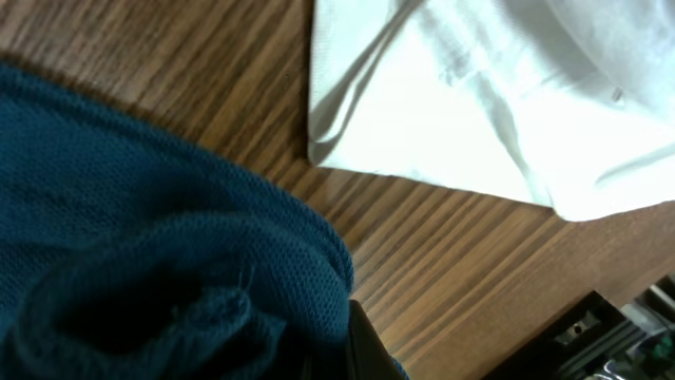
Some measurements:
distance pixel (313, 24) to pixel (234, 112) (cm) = 2.5
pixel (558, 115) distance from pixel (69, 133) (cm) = 12.3
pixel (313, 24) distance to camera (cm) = 6.8
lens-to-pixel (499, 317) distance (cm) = 17.6
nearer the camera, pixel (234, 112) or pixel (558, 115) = pixel (234, 112)
